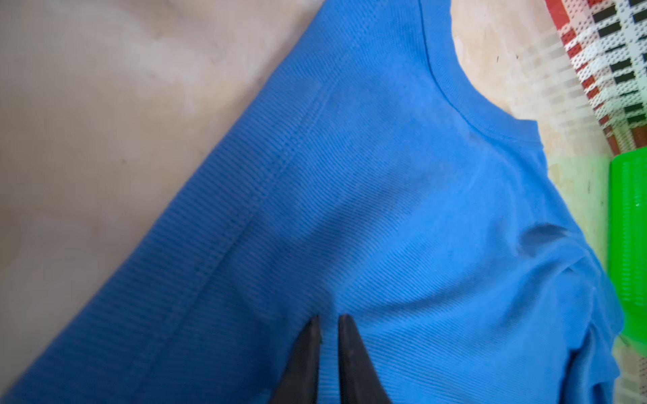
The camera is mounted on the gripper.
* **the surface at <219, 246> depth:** 79mm
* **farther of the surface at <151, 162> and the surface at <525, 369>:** the surface at <525, 369>
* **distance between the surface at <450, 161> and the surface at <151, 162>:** 149mm
